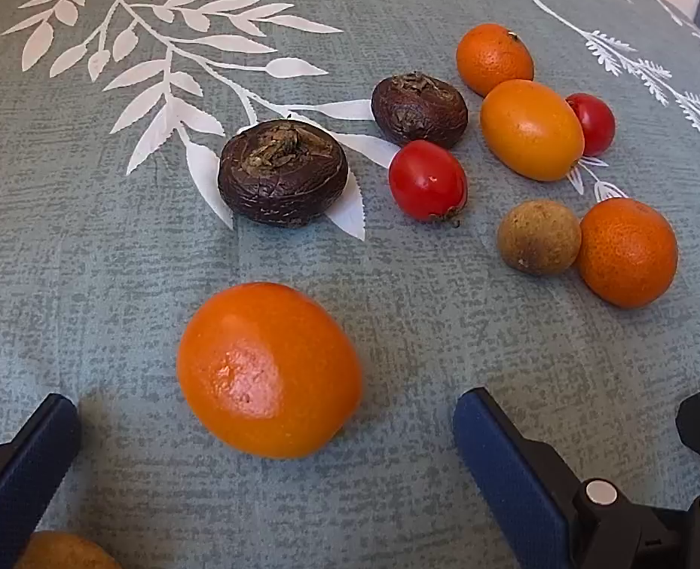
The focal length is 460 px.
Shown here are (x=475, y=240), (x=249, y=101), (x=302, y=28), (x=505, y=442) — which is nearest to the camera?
(x=505, y=442)

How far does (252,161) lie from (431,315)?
0.071 meters

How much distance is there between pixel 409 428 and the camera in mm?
115

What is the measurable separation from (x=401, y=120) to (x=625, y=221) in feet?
0.292

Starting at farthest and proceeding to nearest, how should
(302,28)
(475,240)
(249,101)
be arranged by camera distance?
(302,28) → (249,101) → (475,240)

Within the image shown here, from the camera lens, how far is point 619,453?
115 millimetres

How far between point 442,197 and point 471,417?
0.229 feet

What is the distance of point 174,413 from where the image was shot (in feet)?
0.352

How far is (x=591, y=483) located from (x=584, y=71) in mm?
262

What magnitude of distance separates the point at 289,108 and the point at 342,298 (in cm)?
9.5

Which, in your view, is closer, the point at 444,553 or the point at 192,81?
the point at 444,553

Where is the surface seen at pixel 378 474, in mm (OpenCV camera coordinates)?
(8, 46, 107)

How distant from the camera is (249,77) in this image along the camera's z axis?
19.6 cm

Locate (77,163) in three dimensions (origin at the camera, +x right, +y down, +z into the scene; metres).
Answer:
(-0.105, -0.048, 0.154)

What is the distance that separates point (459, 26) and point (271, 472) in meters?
0.267

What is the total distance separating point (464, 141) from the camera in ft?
0.611

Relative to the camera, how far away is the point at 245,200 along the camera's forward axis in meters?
0.137

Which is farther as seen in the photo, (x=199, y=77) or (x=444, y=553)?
(x=199, y=77)

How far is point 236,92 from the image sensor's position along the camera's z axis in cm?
18.8

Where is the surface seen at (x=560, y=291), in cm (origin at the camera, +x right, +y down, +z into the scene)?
(7.2, 0.3, 14.6)

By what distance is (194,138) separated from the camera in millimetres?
167

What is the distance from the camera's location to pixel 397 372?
12.3cm
